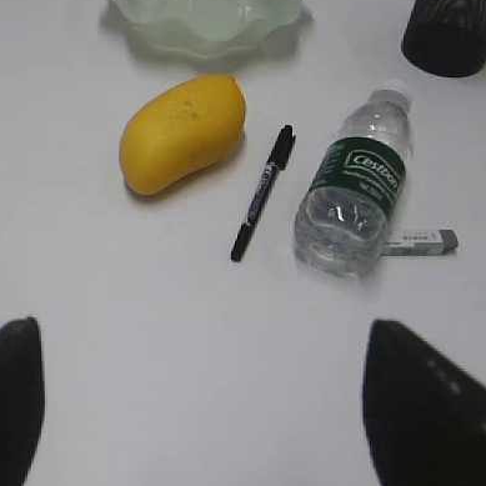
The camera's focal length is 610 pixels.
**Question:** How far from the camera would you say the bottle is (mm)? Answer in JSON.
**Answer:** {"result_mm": 392}

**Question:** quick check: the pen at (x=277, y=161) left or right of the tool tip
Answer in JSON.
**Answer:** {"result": "right"}

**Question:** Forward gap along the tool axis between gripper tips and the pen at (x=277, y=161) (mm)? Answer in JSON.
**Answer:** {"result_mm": 356}

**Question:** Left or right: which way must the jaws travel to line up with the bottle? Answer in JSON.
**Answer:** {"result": "right"}

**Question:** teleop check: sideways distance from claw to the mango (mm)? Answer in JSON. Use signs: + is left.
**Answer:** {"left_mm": 4}

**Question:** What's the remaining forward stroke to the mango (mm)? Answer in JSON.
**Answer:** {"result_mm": 327}

